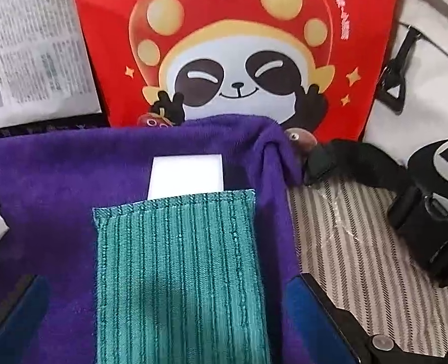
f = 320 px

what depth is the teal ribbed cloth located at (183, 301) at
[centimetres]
14.4 cm.

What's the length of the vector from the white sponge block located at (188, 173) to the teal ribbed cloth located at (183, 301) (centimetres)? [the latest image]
9.5 cm.

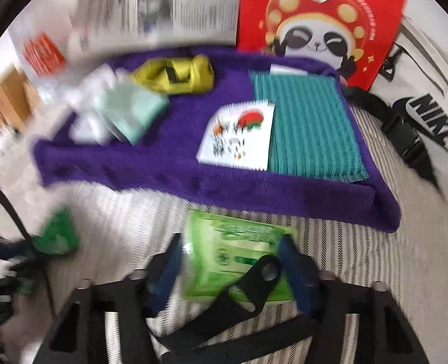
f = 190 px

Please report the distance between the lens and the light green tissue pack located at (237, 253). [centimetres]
10.4 cm.

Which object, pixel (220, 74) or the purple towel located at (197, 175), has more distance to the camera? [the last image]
Pixel (220, 74).

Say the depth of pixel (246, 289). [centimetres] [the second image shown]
9.2 cm.

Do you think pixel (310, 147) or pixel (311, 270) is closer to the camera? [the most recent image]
Pixel (311, 270).

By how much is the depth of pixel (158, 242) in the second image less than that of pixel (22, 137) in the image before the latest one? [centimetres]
10.8 cm.

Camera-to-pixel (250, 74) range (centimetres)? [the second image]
17.0 cm.

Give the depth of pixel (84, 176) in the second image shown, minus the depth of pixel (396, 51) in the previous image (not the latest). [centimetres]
-4.0 cm.

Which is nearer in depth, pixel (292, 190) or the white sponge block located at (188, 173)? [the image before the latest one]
The white sponge block located at (188, 173).

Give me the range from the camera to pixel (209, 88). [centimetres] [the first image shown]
22.8 cm.

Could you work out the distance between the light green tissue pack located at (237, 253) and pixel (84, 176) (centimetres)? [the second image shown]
16.4 cm.

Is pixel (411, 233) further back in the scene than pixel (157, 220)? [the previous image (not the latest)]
Yes.

